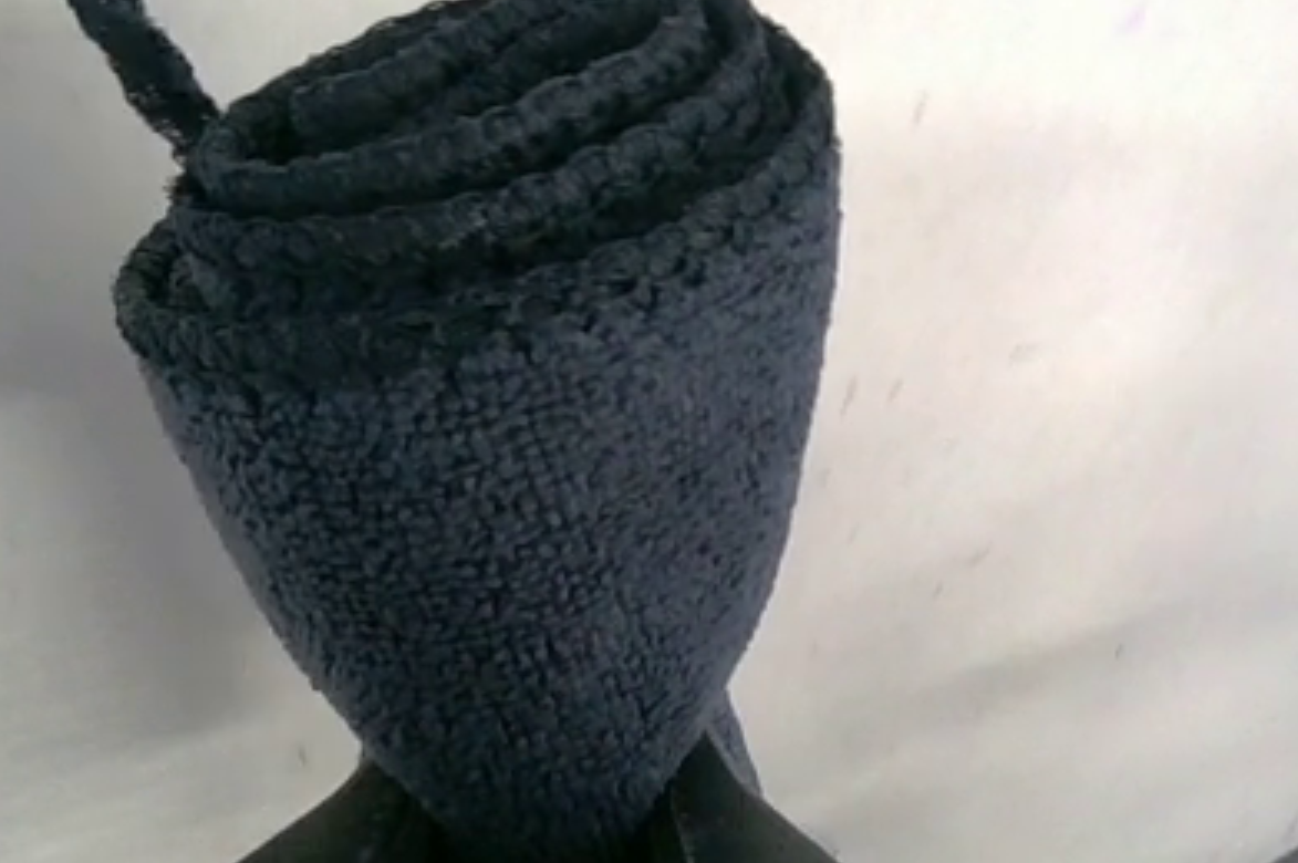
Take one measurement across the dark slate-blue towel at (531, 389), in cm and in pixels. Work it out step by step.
Physical size ≈ 4.7 cm
Opposite edges: (203, 503), (830, 286)
Size in pixels = √((830 − 203)² + (503 − 286)²) = 663 px
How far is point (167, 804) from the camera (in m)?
0.229
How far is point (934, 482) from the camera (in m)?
0.332
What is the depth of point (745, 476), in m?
0.095
